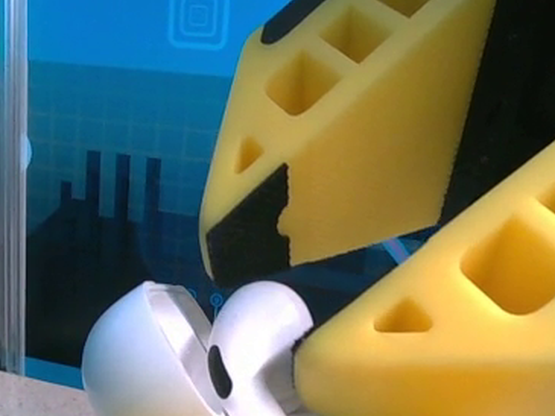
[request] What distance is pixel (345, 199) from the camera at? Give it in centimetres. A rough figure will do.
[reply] 10 centimetres
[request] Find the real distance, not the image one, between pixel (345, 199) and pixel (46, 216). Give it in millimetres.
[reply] 772 millimetres
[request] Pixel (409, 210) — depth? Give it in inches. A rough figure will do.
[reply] 5 inches
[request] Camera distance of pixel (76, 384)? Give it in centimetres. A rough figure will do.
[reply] 80 centimetres
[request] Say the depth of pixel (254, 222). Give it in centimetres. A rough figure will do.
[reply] 9 centimetres
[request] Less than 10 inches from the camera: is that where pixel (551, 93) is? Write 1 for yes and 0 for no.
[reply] 1
